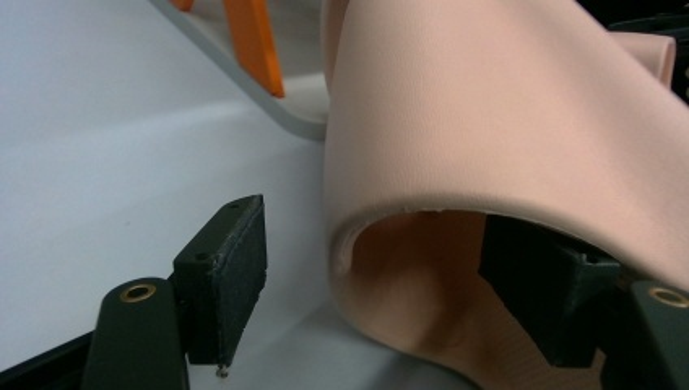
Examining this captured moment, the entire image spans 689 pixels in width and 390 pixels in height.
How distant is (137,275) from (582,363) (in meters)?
0.13

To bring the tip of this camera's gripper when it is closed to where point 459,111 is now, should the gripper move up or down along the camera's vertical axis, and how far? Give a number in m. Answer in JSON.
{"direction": "up", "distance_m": 0.025}

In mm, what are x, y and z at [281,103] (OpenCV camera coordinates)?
(-35, -51, 195)

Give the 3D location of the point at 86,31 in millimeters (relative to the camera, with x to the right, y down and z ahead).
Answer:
(-157, -99, 213)

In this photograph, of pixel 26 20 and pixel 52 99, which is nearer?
pixel 52 99

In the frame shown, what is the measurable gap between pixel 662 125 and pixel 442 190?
0.179 feet

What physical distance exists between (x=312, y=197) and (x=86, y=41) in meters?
0.17

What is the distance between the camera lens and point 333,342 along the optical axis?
0.12 metres

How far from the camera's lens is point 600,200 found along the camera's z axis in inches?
2.75

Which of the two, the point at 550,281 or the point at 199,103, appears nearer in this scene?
the point at 550,281

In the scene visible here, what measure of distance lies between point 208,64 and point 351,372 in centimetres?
19.8

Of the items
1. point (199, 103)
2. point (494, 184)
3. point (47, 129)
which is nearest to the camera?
point (494, 184)

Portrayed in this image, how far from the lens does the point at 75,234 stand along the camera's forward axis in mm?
124

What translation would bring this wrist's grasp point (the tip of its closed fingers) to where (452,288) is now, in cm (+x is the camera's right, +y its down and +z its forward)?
(2.7, 2.4, 0.6)

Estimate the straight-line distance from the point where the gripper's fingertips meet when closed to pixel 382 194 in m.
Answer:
0.05

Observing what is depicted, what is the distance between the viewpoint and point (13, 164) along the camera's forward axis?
0.14 meters

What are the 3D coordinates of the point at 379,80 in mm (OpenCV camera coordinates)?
(8, -26, 80)

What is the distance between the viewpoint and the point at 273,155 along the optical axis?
0.18 m

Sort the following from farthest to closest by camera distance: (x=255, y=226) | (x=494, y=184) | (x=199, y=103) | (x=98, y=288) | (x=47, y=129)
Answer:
(x=199, y=103) → (x=47, y=129) → (x=98, y=288) → (x=255, y=226) → (x=494, y=184)

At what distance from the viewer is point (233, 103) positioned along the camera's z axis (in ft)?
0.66

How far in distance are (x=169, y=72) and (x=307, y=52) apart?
94 mm

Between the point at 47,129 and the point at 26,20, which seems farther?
the point at 26,20

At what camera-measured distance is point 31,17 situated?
20.8cm

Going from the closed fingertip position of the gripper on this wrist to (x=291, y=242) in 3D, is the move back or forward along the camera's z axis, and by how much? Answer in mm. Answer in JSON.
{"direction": "forward", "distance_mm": 32}

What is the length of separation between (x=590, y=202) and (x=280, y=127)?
158 millimetres

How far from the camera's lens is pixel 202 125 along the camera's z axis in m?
0.18

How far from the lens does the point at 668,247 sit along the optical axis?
0.220 ft
